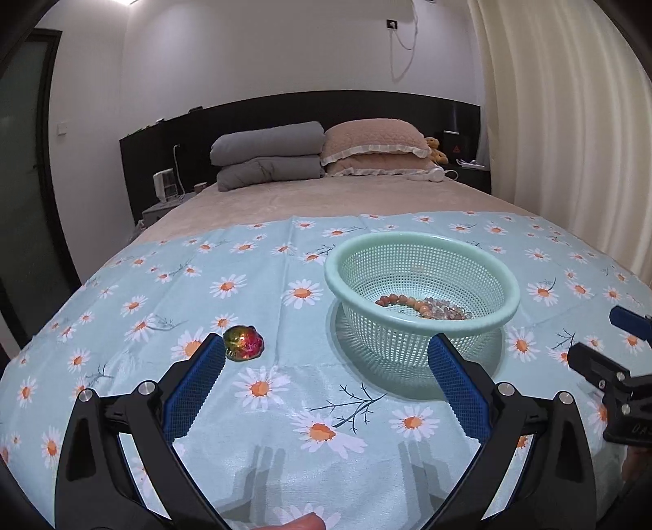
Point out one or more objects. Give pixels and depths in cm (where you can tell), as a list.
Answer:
- cream curtain (571, 122)
- mint green mesh basket (468, 324)
- daisy-print cloth (285, 408): 19.2 cm
- beige bed (346, 196): 85.6 cm

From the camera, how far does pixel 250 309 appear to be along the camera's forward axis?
317 mm

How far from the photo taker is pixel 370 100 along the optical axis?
1.48 meters

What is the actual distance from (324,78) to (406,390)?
1883 mm

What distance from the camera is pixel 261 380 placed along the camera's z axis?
220 millimetres

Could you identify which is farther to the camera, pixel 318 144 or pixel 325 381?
pixel 318 144

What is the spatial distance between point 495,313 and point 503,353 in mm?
106

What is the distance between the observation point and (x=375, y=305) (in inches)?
7.15

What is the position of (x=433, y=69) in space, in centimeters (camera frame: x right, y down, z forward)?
(85.4, -154.1, 139.9)

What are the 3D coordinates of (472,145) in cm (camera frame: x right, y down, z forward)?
(118.9, -96.6, 161.6)

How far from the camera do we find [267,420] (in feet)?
0.59

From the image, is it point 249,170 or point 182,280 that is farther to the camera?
point 249,170

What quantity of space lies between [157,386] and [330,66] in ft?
6.46

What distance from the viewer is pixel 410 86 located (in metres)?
1.47

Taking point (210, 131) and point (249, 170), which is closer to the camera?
point (249, 170)

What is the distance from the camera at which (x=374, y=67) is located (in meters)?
1.40

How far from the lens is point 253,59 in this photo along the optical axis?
1.31 m

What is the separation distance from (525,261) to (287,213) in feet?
2.01
